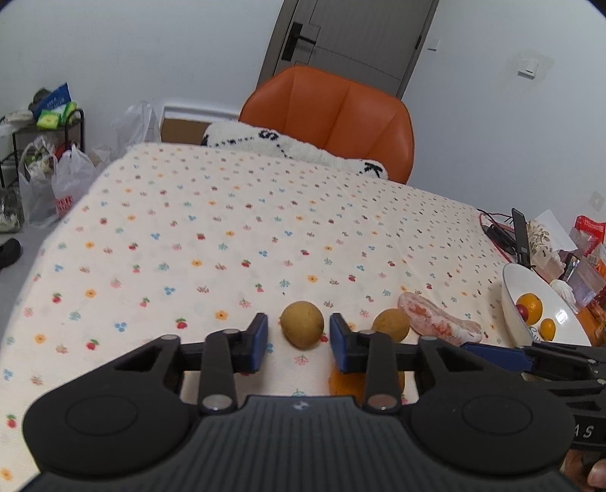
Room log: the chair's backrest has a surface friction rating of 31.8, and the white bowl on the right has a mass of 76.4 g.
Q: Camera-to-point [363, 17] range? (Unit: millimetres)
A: About 1175 mm
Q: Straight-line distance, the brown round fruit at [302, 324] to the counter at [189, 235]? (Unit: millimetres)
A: About 124 mm
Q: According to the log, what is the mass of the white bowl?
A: 76.4 g
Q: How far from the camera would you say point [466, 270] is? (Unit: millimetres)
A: About 318 mm
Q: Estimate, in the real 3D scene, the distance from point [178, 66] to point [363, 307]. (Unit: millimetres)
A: About 1585 mm
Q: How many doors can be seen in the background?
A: One
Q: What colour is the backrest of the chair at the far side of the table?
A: Orange-brown
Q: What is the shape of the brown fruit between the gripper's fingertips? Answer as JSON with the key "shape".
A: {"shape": "round"}
